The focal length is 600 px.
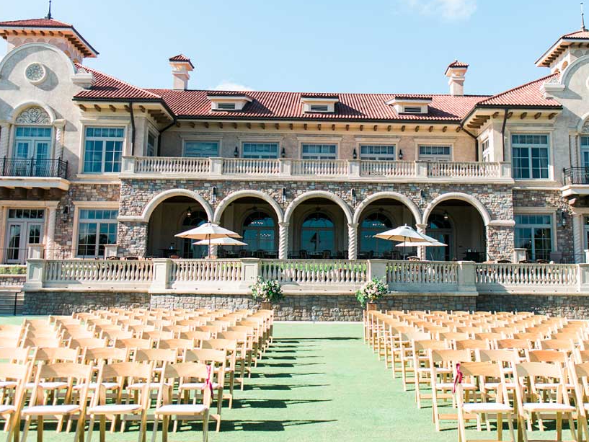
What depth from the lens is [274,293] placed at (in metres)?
18.8

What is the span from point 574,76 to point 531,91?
214 cm

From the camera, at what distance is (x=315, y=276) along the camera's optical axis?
19.8 meters

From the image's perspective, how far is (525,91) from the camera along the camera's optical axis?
29081 mm

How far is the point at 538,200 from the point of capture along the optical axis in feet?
87.2

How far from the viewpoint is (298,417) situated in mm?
6902

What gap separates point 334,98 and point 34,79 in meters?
13.8

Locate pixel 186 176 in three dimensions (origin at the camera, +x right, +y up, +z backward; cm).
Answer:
(-455, 190, -2593)

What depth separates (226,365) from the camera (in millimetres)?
9390

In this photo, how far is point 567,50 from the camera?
96.1 feet

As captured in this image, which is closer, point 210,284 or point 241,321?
point 241,321

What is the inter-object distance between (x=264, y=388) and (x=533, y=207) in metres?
21.4

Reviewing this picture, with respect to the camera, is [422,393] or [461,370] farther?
[422,393]

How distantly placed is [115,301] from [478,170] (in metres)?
15.7

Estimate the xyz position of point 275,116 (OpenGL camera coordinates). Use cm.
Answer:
(-90, 499, -2874)

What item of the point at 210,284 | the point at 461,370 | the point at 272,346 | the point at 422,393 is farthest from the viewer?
the point at 210,284

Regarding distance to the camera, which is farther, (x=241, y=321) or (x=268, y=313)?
(x=268, y=313)

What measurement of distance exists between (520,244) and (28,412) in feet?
80.3

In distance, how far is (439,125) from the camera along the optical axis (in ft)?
93.9

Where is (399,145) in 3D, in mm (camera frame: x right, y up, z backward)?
(5166, 3738, -29189)

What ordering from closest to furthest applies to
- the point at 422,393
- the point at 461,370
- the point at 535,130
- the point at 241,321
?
the point at 461,370
the point at 422,393
the point at 241,321
the point at 535,130

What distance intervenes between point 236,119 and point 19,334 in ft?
69.8

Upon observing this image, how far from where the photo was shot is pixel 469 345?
24.6 feet
